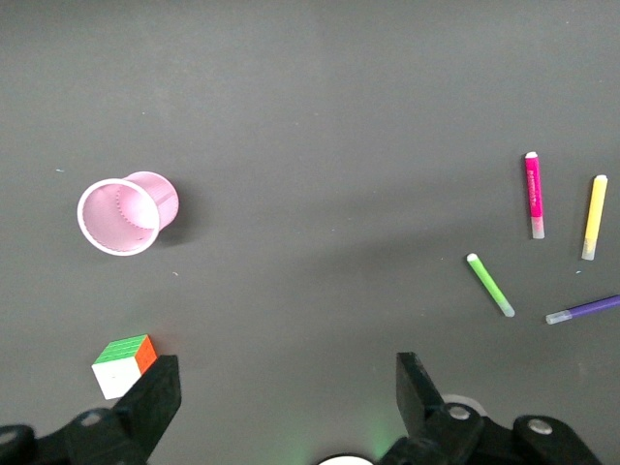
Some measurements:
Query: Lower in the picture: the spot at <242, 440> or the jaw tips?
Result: the spot at <242, 440>
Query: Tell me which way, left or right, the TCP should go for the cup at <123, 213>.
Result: left
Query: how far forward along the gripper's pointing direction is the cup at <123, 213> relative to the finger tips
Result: 351 mm
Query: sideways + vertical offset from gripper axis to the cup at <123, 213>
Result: 248 mm to the left and 63 mm up
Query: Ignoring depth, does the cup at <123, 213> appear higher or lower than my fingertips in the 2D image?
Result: higher
